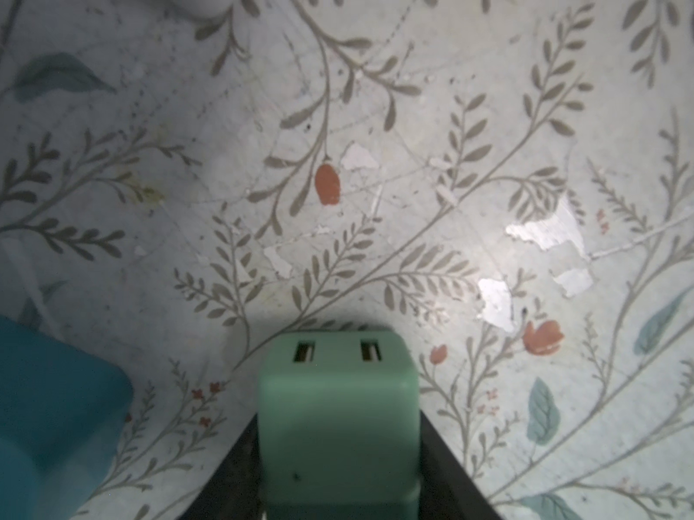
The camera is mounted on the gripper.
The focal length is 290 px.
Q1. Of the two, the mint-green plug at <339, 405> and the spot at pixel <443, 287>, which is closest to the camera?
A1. the mint-green plug at <339, 405>

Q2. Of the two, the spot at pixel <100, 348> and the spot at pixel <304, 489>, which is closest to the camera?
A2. the spot at pixel <304, 489>

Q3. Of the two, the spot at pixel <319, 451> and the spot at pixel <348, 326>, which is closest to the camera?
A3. the spot at pixel <319, 451>

